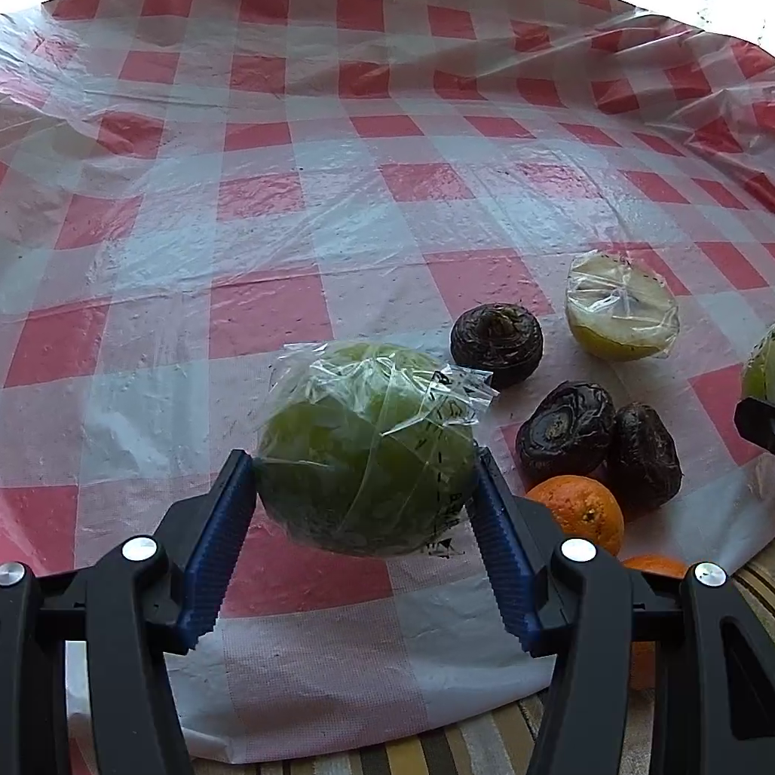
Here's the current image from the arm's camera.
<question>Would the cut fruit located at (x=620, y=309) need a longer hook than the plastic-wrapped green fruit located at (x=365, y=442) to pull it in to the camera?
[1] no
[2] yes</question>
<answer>2</answer>
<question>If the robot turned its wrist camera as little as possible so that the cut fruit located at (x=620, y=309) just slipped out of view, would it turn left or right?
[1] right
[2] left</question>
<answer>2</answer>
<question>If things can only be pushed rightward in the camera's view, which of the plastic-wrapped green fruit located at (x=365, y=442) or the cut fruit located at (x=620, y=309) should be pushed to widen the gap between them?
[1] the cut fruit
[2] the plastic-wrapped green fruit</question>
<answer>1</answer>
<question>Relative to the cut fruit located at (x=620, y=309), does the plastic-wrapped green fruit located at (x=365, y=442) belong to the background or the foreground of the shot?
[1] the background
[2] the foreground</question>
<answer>2</answer>
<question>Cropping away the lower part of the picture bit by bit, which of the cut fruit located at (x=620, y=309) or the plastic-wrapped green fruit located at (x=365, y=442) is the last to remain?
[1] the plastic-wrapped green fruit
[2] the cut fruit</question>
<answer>2</answer>
